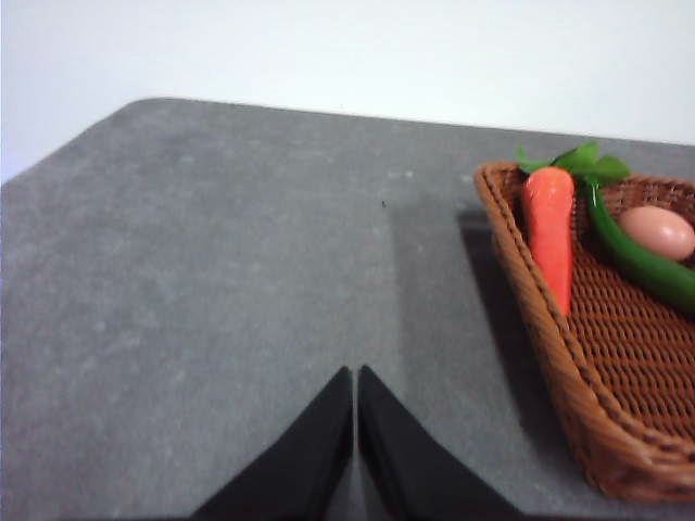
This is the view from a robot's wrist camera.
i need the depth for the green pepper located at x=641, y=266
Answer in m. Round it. I'd estimate 0.36 m.
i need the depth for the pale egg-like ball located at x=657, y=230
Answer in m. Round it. I'd estimate 0.38 m.
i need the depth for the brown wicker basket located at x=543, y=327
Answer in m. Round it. I'd estimate 0.24 m.
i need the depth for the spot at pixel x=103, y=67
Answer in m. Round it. I'd estimate 0.67 m.
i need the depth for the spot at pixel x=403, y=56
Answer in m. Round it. I'd estimate 0.67 m.
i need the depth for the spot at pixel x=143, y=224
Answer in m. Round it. I'd estimate 0.41 m.
